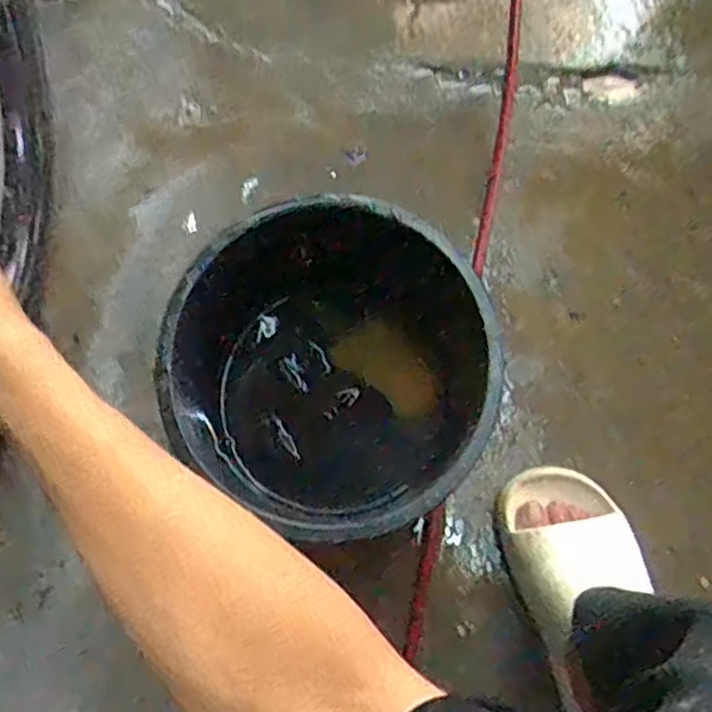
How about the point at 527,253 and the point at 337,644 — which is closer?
the point at 337,644

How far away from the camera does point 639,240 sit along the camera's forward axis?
65.9cm

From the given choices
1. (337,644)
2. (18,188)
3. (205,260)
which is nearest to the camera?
(337,644)

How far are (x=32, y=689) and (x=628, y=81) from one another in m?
0.89

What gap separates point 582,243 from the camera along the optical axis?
751mm

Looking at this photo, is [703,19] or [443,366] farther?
[703,19]

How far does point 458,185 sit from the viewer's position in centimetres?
83.4

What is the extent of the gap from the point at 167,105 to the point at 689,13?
2.140 ft

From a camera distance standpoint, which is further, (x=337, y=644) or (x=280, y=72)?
(x=280, y=72)

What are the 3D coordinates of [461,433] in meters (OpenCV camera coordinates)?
(0.092, 0.067, 0.633)

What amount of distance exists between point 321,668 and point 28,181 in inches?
25.29

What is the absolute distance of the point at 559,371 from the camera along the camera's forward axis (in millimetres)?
808

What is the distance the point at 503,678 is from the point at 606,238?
436mm

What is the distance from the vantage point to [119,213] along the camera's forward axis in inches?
32.32

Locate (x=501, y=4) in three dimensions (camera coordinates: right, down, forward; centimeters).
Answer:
(17.6, -42.6, 88.9)

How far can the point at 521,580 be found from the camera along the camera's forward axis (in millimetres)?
681

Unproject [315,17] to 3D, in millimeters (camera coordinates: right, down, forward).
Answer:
(-50, -409, 882)

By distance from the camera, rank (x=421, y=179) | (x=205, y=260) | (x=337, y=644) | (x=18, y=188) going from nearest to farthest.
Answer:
(x=337, y=644) → (x=205, y=260) → (x=18, y=188) → (x=421, y=179)

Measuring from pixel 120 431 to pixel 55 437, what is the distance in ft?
0.09

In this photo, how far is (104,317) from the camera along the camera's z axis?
778 millimetres

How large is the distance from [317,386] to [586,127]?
0.43 m

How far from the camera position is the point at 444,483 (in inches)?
25.87

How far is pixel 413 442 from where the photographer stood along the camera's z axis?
0.66 m
